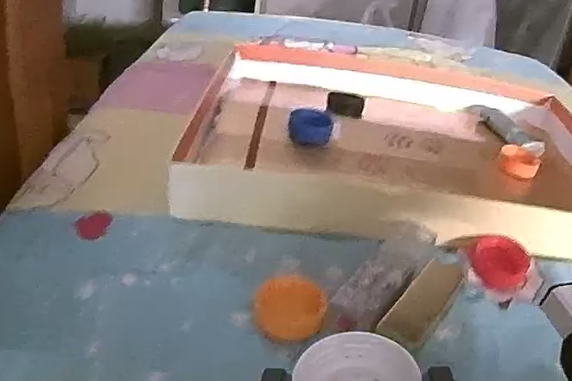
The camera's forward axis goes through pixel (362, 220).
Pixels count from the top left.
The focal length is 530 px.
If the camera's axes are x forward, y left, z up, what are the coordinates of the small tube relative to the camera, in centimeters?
(42.3, -12.3, 9.9)
